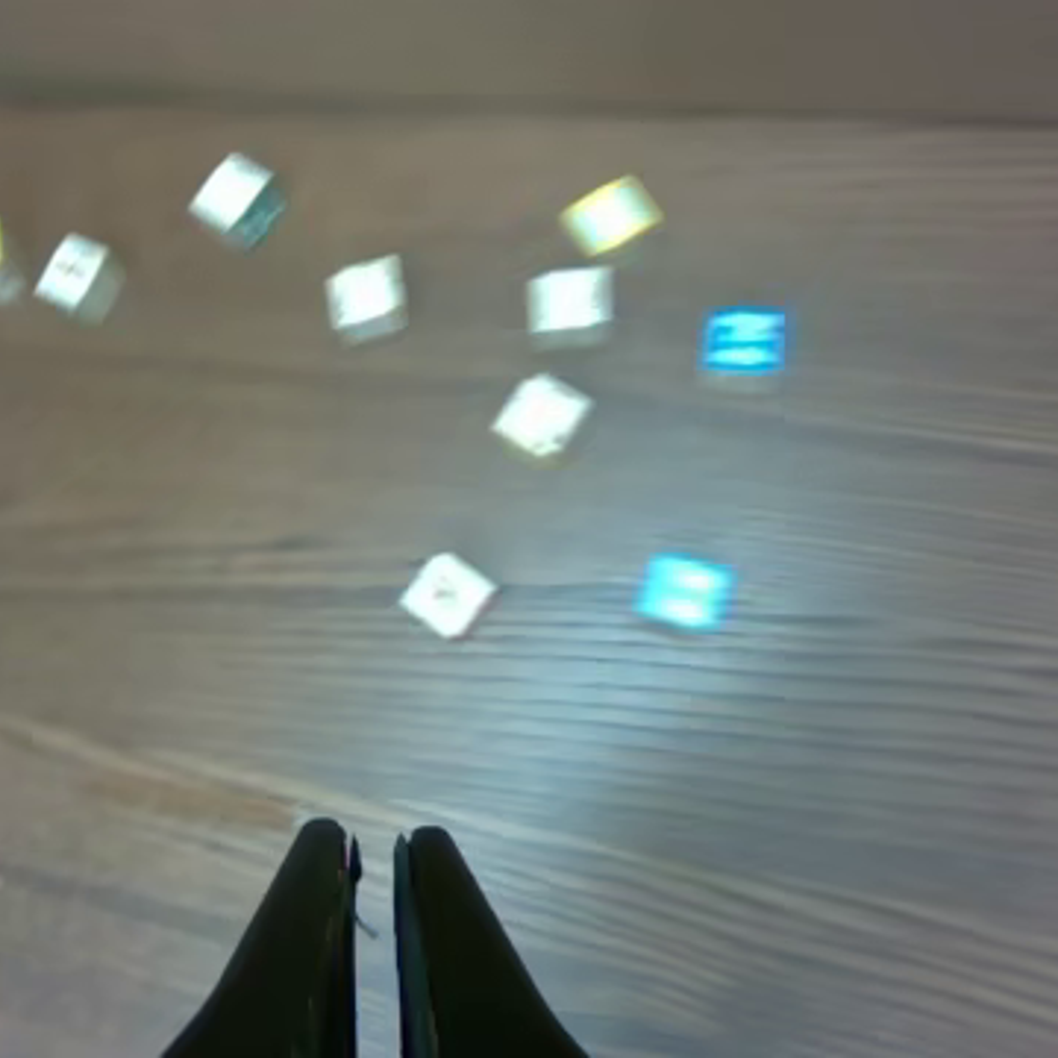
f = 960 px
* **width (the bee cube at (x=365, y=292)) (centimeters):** 3.8
